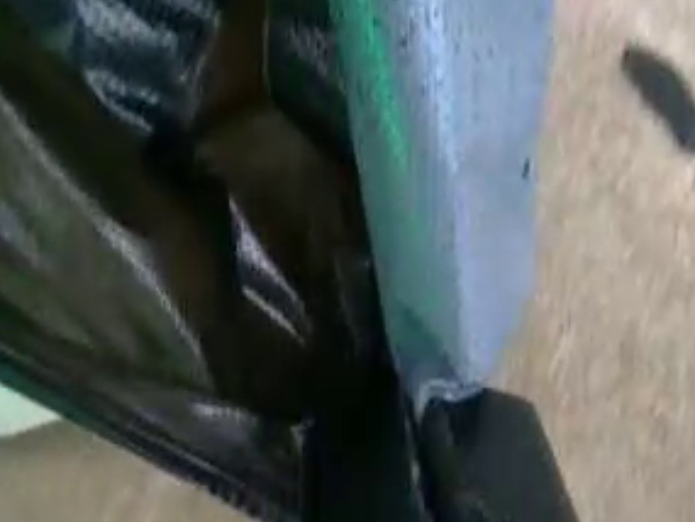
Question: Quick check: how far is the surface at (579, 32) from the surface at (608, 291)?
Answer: Around 10.7 centimetres

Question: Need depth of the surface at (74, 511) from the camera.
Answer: Around 31.7 centimetres

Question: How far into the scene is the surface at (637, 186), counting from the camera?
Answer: Around 37.5 centimetres

